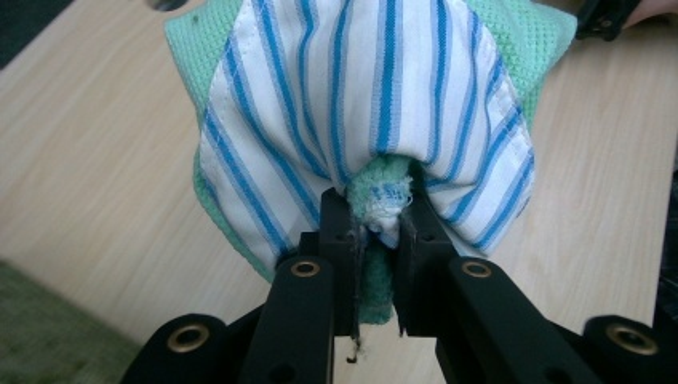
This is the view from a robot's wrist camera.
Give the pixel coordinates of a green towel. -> <523, 48>
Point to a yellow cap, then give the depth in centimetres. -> I can't see the yellow cap here.
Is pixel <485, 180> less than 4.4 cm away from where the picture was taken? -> no
